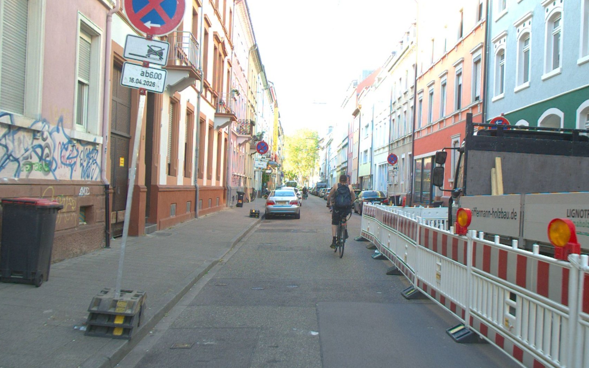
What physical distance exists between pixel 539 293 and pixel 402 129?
1531 inches

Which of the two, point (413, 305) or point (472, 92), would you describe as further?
point (472, 92)

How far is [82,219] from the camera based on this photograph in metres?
10.6

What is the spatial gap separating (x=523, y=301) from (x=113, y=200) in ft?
30.0

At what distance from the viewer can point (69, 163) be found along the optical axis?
377 inches

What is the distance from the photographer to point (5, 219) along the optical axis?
7.01 meters

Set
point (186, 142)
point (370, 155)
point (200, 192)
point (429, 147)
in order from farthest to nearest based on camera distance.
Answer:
point (370, 155) > point (429, 147) > point (200, 192) > point (186, 142)

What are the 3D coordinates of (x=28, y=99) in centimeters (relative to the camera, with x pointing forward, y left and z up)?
(812, 379, 115)

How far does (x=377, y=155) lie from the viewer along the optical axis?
54968 millimetres

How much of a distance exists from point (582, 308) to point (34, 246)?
20.1 ft

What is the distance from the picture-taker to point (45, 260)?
7240 mm

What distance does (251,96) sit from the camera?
1811 inches

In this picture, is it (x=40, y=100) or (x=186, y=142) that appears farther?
(x=186, y=142)

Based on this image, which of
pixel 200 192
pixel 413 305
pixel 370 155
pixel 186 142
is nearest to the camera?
pixel 413 305

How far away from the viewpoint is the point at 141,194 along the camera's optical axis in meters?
13.9

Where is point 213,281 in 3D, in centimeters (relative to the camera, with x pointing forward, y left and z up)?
(897, 129, -148)

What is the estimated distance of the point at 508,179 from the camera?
9.40 meters

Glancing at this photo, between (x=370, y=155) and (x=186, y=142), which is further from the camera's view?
(x=370, y=155)

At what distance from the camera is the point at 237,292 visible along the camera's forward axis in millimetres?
8081

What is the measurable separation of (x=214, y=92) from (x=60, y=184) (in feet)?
53.5

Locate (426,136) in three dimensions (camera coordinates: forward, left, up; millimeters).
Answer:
(34805, -8220, 2834)

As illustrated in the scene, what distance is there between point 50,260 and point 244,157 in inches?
1382

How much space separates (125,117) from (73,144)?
3763 mm
